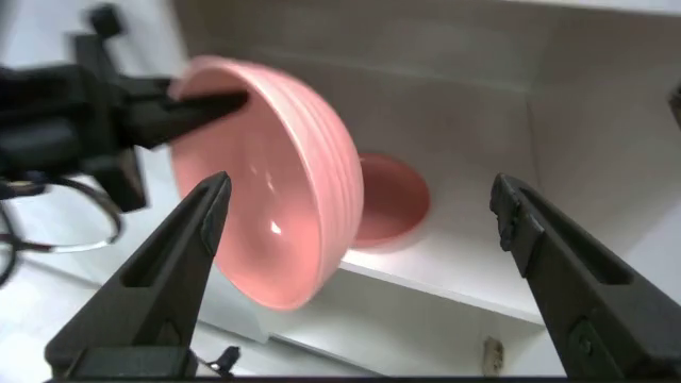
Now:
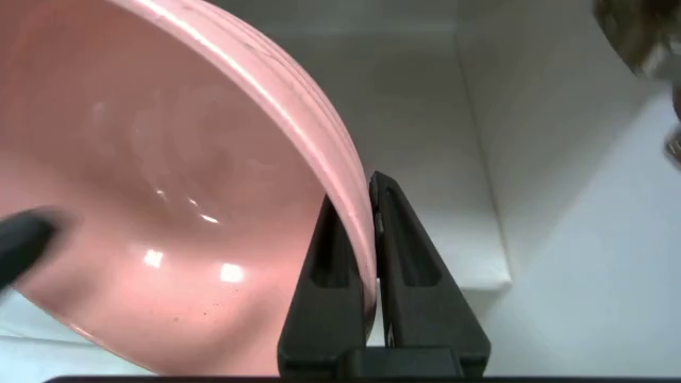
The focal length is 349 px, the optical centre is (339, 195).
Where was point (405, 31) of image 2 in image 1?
[485, 84]
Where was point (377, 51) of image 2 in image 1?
[457, 97]
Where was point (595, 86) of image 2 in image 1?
[662, 158]
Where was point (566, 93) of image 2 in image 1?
[636, 160]
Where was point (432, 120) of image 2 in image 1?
[501, 165]
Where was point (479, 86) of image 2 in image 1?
[549, 143]
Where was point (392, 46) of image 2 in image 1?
[471, 94]
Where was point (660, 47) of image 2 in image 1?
out of view
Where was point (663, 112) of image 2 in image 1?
out of view
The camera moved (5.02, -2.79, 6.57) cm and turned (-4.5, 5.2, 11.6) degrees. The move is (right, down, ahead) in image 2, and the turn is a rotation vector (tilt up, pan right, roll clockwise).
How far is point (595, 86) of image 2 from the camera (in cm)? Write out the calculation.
Same point in image 1: (662, 158)
Lens distortion: small
Corrected for the turn = (662, 158) rotated by (4.5, -5.2, -11.6) degrees = (597, 76)
Parallax in y = 76 - 86 = -10 px
Pixels from centre = 76 - 195 = -119 px
Depth = (focal length * move down - pixels from centre * move ahead) / parallax = (349 * (-2.79) - (-119) * 6.57) / (-10) = (-973.71 - (-781.83)) / (-10) = -191.88 / (-10) = 19.2 cm
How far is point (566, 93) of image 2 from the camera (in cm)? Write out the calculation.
Same point in image 1: (636, 160)
Lens distortion: small
Corrected for the turn = (636, 160) rotated by (4.5, -5.2, -11.6) degrees = (575, 82)
Parallax in y = 82 - 93 = -11 px
Pixels from centre = 82 - 195 = -113 px
Depth = (focal length * move down - pixels from centre * move ahead) / parallax = (349 * (-2.79) - (-113) * 6.57) / (-11) = (-973.71 - (-742.41)) / (-11) = -231.3 / (-11) = 21.0 cm
